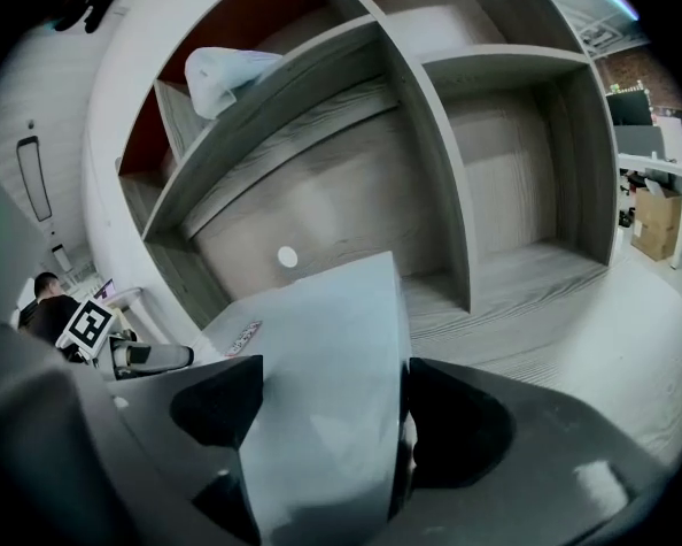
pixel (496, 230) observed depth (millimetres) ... 237
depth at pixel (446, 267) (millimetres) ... 280
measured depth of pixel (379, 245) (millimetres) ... 307
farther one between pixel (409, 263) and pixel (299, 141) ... pixel (409, 263)
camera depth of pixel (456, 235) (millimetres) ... 177
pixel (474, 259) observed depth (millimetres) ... 154
